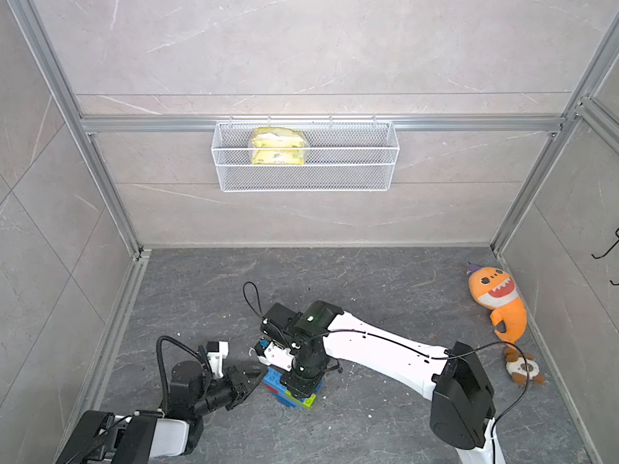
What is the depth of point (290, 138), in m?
0.89
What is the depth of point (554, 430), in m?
0.87
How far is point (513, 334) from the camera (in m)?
1.00
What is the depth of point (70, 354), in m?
0.94
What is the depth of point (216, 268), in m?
1.18
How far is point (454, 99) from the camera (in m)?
0.91
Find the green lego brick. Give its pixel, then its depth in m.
(307, 402), 0.833 m
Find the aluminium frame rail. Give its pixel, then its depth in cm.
(84, 119), 93.0 cm
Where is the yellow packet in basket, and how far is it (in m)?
(263, 137), 0.882 m
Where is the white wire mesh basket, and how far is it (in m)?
(247, 156), 0.907 m
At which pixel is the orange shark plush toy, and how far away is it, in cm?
(495, 288), 101.9 cm
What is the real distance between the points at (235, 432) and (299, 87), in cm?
80.6
